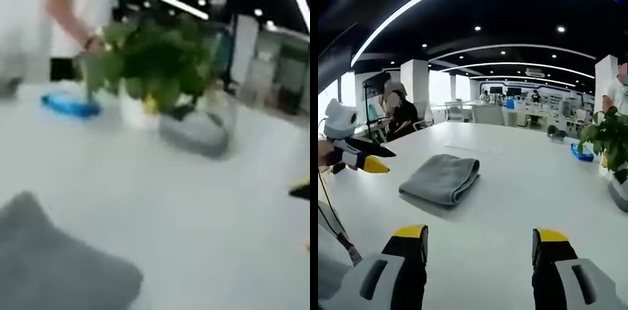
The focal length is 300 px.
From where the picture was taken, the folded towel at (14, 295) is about 21 cm away.
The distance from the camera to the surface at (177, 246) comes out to 38 cm.
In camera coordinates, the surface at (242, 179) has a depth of 66 cm.
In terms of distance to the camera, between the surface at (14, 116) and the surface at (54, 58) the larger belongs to the surface at (54, 58).
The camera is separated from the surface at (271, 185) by 67 cm.
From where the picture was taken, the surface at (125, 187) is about 50 cm away.
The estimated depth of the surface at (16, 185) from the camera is 42 cm.
